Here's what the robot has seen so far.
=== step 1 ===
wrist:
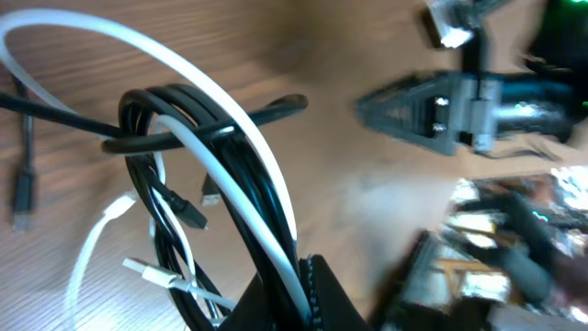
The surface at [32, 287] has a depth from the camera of 21.1 cm.
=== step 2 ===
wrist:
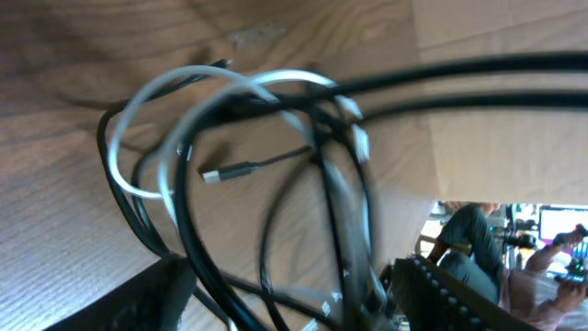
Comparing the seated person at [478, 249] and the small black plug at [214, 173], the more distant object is the seated person.
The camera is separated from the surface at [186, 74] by 24.3 cm.
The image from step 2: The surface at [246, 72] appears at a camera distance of 29.3 cm.
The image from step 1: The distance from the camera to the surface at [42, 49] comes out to 22.9 cm.
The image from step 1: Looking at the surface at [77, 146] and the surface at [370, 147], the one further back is the surface at [370, 147].
